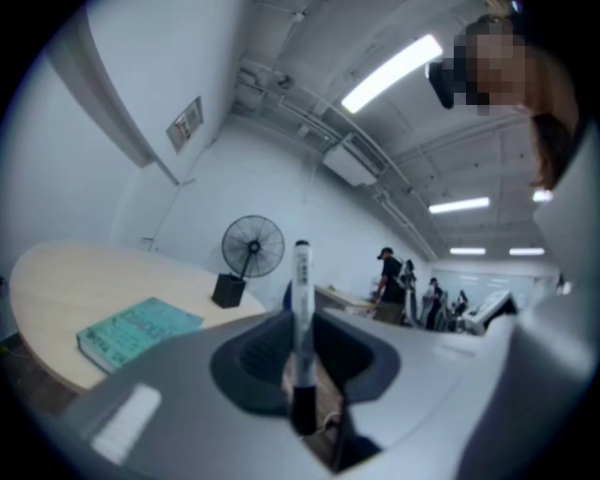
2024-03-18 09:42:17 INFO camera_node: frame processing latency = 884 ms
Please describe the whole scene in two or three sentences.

A gripper holds a marker in the foreground of a wide, circular fisheye view. To the left, a light wooden table bears a teal book and a dark object, with a round black fan nearby. People and equipment are visible farther back in a white room with long ceiling lights, and a person whose face is pixelated appears at the upper right.

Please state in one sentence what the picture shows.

The picture shows a fisheye view from a gripper holding a marker upright in a white-walled room, with a table, a book, a fan and several people in view.

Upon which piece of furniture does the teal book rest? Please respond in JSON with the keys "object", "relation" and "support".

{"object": "teal book", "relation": "on", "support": "light wooden table"}

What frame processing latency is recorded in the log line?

The recorded frame processing latency is 884 ms.

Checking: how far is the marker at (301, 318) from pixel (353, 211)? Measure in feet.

10.1 ft

